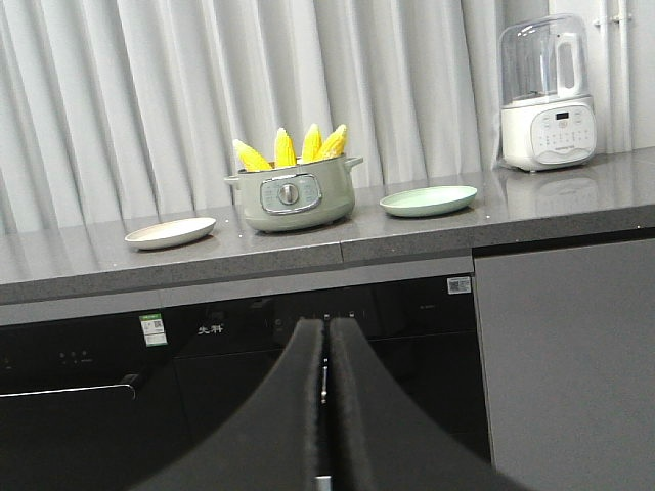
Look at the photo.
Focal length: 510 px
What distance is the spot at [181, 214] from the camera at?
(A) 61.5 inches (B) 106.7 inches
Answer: A
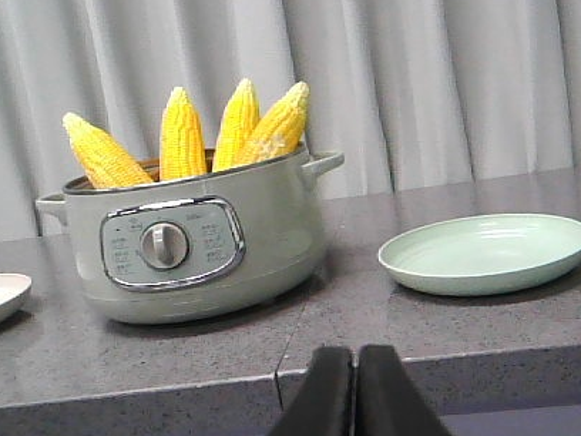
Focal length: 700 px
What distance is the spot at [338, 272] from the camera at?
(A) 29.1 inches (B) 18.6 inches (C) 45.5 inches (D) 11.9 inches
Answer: A
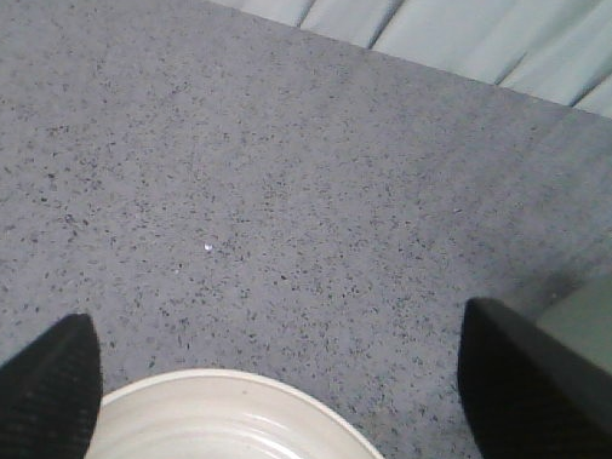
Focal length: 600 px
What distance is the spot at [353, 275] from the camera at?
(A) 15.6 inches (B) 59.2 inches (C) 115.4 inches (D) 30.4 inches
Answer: A
